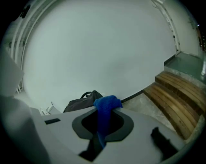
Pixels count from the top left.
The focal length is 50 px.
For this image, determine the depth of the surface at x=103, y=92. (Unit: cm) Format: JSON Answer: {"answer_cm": 76.4}
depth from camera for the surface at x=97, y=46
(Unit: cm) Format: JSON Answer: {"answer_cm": 48.0}
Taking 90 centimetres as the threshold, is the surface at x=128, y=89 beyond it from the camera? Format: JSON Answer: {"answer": false}
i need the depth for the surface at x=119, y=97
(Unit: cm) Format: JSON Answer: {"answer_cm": 80.2}
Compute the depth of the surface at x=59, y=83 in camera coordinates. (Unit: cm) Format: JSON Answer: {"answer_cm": 66.9}
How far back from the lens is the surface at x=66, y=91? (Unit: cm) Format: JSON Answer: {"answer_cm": 73.4}
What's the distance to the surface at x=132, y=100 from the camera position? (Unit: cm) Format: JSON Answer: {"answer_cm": 76.2}
